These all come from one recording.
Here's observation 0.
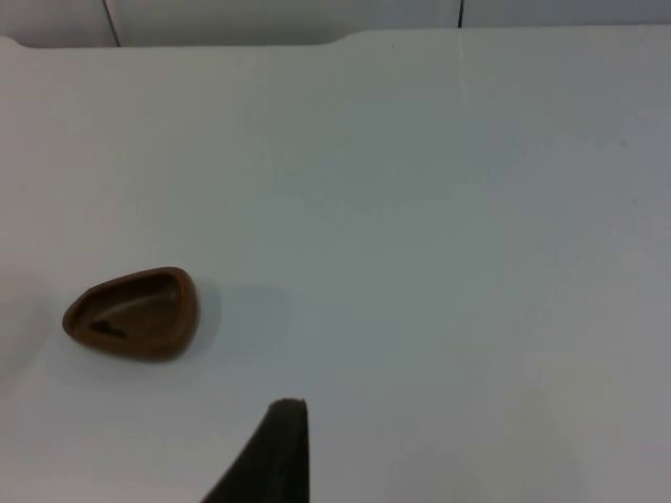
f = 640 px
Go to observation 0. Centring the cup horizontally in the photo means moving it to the right.
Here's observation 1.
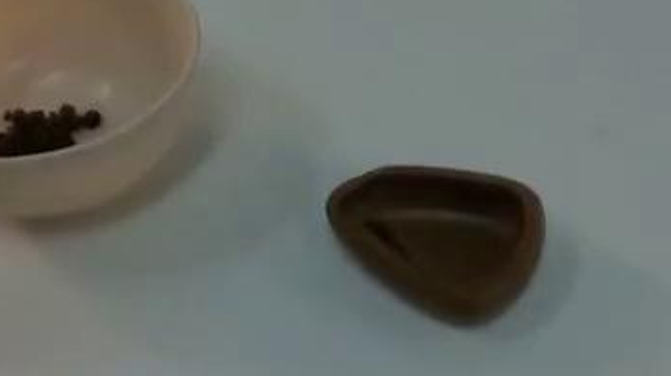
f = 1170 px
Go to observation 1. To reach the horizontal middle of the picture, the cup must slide left.
